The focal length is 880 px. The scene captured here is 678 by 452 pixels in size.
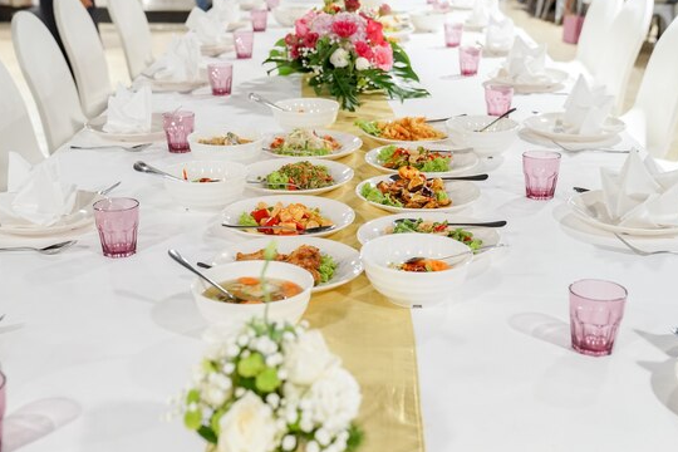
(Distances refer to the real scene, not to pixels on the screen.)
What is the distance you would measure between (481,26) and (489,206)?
86.2 inches

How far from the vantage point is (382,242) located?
4.63 ft

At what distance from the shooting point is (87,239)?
1.61 metres

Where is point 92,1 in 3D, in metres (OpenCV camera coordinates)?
(-1.25, -1.13, 4.47)

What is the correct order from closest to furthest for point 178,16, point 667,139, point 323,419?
point 323,419, point 667,139, point 178,16

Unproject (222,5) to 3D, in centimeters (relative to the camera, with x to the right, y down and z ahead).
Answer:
(-52, -98, 392)

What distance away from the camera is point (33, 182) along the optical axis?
5.39 feet

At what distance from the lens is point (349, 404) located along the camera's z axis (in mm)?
739

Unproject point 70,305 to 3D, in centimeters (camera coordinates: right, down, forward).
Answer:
(-41, 12, 136)

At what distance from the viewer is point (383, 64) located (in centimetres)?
260

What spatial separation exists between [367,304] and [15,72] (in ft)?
18.8

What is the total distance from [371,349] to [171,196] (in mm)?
674

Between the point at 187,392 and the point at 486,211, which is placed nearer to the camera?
the point at 187,392

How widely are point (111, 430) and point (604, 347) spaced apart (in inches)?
25.9

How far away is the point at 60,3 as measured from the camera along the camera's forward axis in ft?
10.6

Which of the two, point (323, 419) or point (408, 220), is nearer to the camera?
point (323, 419)

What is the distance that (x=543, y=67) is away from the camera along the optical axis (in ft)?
9.19

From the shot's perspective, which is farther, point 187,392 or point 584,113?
point 584,113

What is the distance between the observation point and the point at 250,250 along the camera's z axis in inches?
57.1

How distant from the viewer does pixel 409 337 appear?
1.26 meters

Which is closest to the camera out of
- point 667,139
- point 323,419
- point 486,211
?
point 323,419

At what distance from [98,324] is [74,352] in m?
0.08

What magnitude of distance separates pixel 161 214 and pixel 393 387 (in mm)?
767
